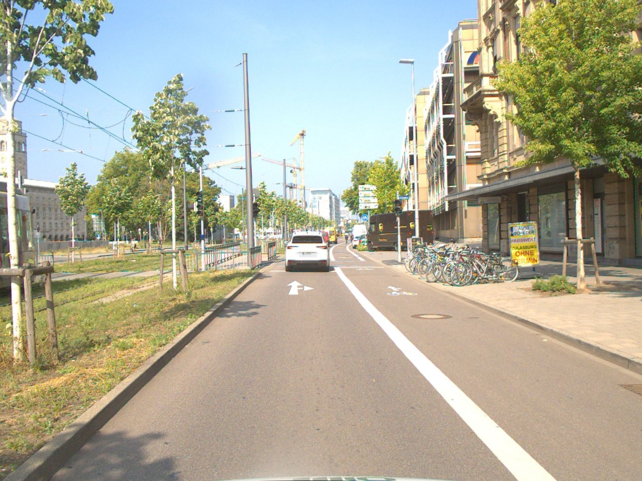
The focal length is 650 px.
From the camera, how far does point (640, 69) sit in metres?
13.8

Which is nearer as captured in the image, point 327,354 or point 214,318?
point 327,354

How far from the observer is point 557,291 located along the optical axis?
1500 centimetres

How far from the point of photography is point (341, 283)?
20.1m

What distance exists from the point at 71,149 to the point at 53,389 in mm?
26928

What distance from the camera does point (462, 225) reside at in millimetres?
65670

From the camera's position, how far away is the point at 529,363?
25.8ft

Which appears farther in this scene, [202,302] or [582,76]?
[582,76]

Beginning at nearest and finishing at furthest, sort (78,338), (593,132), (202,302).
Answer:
(78,338) → (202,302) → (593,132)

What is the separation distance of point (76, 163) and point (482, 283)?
1183 inches

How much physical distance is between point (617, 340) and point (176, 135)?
38.3 feet

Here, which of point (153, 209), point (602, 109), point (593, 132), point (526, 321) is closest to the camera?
point (526, 321)

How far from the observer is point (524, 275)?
63.2 ft

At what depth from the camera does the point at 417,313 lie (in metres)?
12.5

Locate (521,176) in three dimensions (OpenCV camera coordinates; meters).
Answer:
(8.28, -2.51, 26.86)

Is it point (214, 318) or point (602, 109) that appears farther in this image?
point (602, 109)

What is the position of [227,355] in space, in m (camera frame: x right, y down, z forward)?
(-1.17, 1.38, 8.14)

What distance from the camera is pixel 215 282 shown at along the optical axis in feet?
65.1

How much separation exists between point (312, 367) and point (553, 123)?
9379 millimetres

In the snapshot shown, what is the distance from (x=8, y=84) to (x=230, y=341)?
4.32 m

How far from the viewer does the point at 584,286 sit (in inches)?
597

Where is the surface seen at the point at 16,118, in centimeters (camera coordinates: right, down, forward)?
(-342, -131, 719)

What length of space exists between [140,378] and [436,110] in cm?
7085
